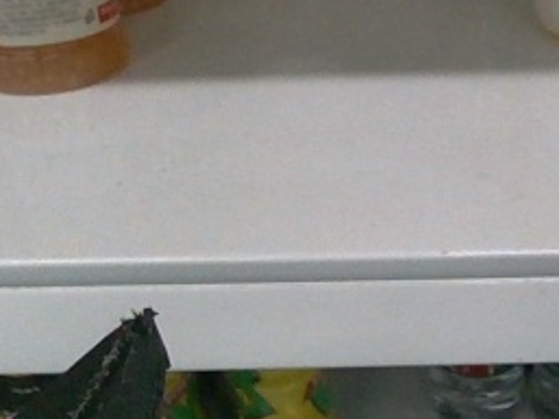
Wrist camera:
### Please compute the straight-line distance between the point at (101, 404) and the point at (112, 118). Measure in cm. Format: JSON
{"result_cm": 29.8}

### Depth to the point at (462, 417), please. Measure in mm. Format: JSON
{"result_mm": 591}

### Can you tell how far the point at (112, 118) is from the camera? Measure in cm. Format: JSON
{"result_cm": 37.5}

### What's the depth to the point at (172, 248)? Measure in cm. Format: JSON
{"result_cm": 28.8}

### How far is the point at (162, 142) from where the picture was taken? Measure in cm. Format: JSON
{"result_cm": 35.4}

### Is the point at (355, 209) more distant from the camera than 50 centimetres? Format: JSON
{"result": false}

